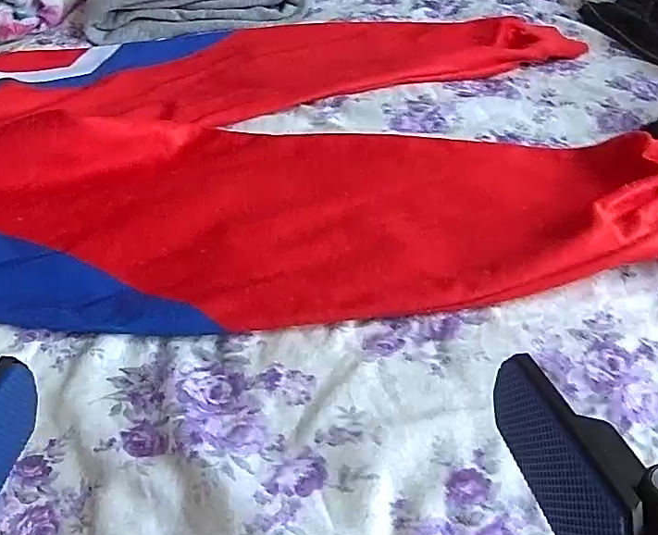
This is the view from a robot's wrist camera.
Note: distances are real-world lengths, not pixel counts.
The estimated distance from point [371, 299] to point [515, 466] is 95 mm.
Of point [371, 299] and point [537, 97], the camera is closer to point [371, 299].
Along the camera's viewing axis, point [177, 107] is 380 mm out.
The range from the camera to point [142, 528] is 171 mm.
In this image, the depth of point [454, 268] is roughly 258 mm.
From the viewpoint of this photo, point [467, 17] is 539 mm away.
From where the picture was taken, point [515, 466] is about 186 mm away.
